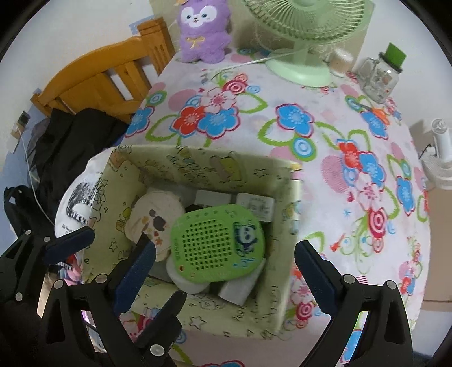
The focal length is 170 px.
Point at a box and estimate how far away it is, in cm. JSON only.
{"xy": [132, 167], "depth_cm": 19.0}
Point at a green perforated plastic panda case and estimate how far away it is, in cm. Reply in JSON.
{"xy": [219, 244], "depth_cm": 16.0}
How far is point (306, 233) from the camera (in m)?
0.21
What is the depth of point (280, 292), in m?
0.11
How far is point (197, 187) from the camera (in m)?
0.22
